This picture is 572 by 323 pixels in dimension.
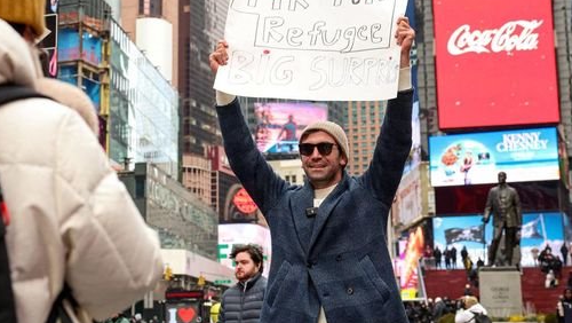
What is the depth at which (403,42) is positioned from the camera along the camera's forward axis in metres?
4.65

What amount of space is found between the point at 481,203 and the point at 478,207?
1.24 ft

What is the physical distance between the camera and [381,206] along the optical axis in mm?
4291

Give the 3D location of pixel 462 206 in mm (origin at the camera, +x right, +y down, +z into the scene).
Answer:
(12432, 3180, 66474)

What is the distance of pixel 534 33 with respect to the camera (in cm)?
6145

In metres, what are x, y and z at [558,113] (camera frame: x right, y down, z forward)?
(17.92, -3.12, 61.87)

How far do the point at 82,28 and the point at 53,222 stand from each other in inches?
2931

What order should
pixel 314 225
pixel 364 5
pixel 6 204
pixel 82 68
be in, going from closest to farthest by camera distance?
pixel 6 204 < pixel 314 225 < pixel 364 5 < pixel 82 68

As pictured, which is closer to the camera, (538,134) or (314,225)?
(314,225)

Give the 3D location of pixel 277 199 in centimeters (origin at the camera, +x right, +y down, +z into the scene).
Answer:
(-4, 18, 452)

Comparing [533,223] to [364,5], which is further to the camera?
[533,223]

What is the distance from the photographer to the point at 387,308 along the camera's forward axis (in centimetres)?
402

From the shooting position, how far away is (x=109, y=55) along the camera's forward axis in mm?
77613

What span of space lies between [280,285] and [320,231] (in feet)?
0.97

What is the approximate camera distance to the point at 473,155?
64.1 meters

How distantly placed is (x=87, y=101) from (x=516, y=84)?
62.2 m

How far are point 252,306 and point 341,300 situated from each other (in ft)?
13.5

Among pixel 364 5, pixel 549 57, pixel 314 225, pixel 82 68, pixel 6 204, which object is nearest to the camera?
pixel 6 204

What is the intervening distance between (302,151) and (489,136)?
6061 cm

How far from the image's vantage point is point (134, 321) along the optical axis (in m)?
25.0

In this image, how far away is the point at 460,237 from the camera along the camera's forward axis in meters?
67.4

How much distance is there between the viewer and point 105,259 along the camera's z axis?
6.89 feet

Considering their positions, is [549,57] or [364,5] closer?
[364,5]
